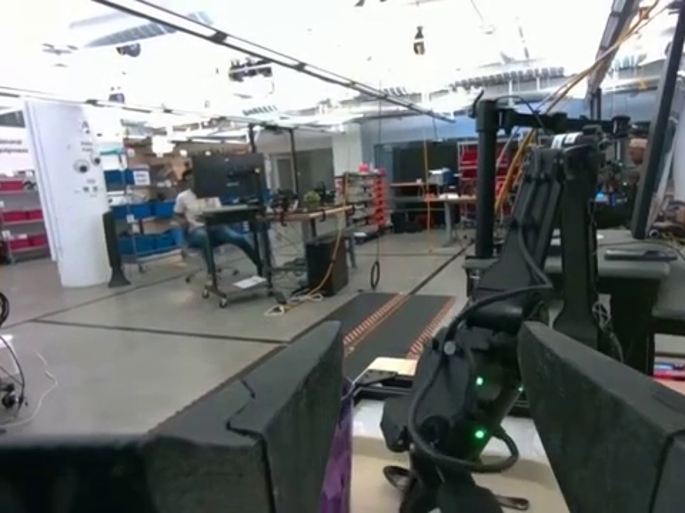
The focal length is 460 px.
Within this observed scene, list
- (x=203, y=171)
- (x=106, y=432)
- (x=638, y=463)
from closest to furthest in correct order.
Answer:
(x=638, y=463) → (x=106, y=432) → (x=203, y=171)

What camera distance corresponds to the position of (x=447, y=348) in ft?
1.446

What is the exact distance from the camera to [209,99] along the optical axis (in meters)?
5.832

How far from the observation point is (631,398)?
6.4 cm

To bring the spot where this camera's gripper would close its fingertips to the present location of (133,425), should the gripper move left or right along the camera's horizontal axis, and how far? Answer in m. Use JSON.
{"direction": "left", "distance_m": 1.102}

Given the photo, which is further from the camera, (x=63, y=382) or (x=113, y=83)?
(x=113, y=83)

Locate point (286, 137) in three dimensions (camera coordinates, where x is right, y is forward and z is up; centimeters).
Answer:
(-68.4, 586.1, 148.2)

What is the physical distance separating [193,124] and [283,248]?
2.022 meters

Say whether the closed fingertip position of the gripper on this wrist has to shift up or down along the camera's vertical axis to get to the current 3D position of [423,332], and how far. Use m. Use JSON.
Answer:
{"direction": "down", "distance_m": 0.528}

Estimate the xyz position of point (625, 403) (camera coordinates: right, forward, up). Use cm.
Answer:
(4.1, 6.2, -2.1)

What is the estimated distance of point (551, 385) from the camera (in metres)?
0.083

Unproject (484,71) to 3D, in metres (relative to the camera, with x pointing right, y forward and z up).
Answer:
(1.712, 5.419, 2.228)

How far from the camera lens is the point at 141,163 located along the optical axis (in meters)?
5.965

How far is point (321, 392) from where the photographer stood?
0.082m

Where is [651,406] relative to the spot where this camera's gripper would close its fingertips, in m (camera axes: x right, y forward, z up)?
(0.022, -0.047, -0.001)

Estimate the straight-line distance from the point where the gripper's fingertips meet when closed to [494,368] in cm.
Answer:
34.2

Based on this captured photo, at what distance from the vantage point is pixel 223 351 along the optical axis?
11.298ft

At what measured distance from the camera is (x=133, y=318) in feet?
14.369

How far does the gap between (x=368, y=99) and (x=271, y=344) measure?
11.820 feet

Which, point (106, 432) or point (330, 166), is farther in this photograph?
point (330, 166)

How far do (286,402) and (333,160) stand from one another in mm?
5993

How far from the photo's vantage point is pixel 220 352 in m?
3.418

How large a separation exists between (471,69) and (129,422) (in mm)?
5053

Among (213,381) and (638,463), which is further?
(213,381)

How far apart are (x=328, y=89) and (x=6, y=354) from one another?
4.265 metres

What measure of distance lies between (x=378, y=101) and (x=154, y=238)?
322.4 cm

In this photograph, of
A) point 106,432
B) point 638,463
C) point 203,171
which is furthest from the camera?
point 203,171
